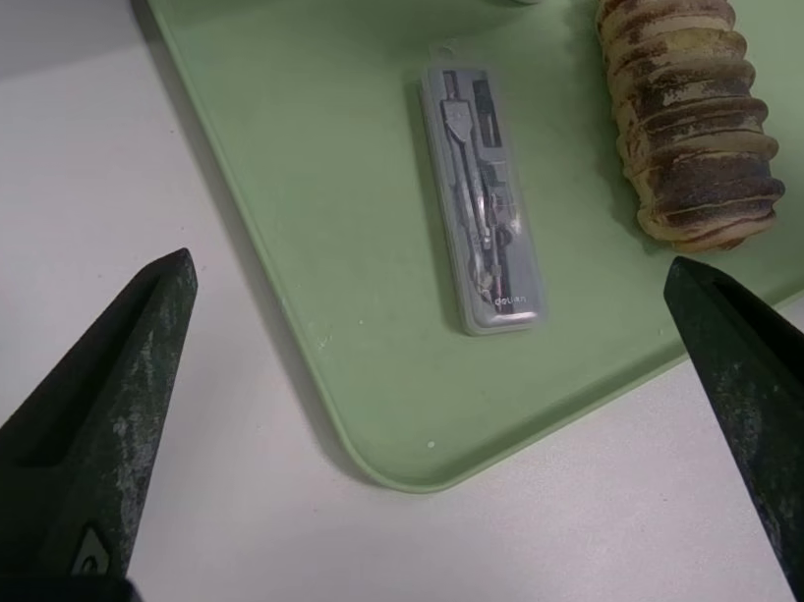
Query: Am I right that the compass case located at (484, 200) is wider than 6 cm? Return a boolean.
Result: False
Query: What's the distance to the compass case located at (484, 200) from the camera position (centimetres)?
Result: I'd estimate 27.3 cm.
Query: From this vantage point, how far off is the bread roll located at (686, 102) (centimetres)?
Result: Roughly 27.8 cm.
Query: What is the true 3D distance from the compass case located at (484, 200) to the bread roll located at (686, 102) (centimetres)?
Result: Approximately 10.1 cm.
